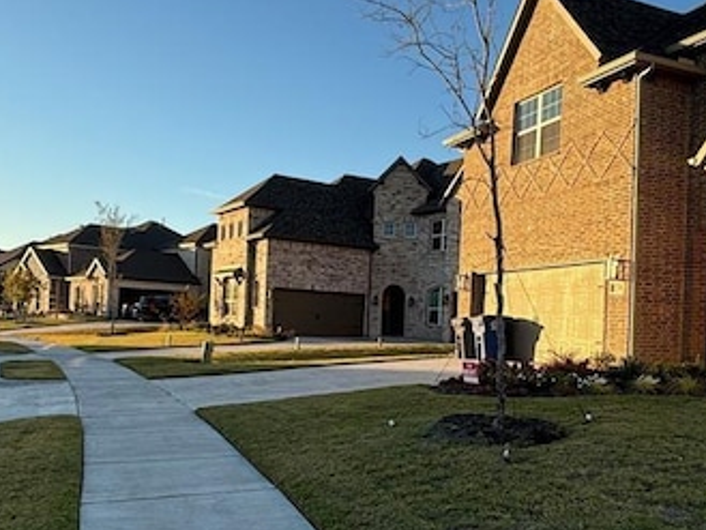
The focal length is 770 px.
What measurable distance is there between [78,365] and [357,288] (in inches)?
698

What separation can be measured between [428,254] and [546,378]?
77.6 ft

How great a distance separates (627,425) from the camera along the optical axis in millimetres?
8275

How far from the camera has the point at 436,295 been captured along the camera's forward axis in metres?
34.5

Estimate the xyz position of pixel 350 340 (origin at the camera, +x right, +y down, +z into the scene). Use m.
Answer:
(-0.06, 3.53, 35.68)

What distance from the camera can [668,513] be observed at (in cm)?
538

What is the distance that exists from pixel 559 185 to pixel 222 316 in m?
25.7

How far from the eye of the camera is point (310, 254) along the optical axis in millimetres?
36859

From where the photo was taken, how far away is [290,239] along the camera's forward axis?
119 ft

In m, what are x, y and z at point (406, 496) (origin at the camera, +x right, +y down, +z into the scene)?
(0.45, 1.94, 6.31)

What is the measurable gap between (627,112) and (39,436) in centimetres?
1233

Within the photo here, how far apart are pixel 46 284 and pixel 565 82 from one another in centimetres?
5218

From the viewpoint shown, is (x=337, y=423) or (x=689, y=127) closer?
(x=337, y=423)

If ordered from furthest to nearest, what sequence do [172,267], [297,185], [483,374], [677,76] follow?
[172,267], [297,185], [677,76], [483,374]

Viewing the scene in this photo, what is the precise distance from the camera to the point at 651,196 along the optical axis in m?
15.1

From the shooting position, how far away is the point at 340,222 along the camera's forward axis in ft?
127

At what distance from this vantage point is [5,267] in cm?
7357

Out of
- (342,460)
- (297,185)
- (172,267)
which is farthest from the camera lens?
(172,267)

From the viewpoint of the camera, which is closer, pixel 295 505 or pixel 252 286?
pixel 295 505

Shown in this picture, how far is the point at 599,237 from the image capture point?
15929mm

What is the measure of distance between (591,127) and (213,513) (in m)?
13.0

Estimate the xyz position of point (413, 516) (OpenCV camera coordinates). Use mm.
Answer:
(469, 1944, 5807)

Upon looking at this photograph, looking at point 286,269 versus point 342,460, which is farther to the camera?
point 286,269
